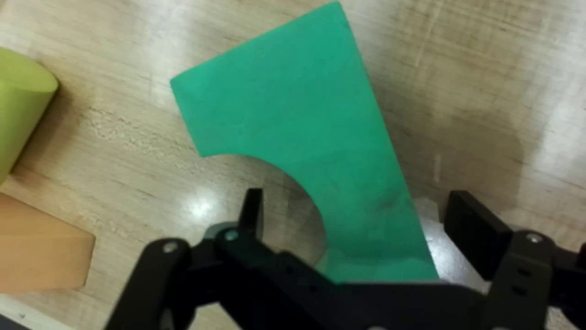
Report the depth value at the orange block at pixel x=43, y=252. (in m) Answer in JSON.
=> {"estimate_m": 0.193}
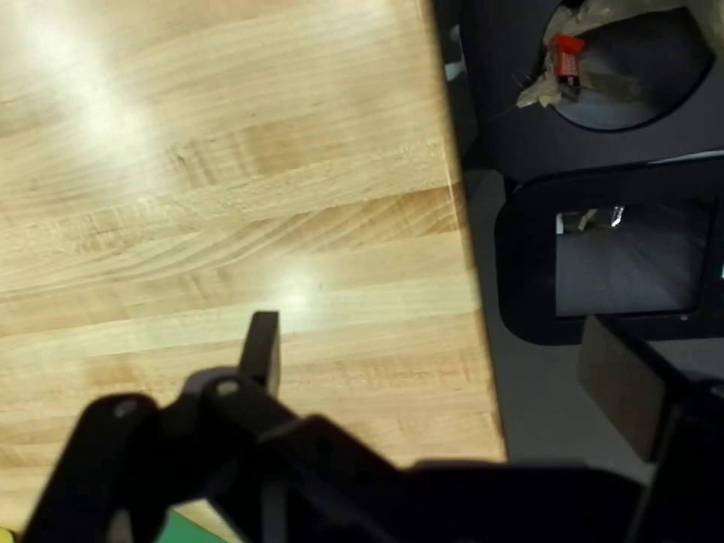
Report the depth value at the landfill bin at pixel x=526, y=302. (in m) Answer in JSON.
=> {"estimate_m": 0.856}
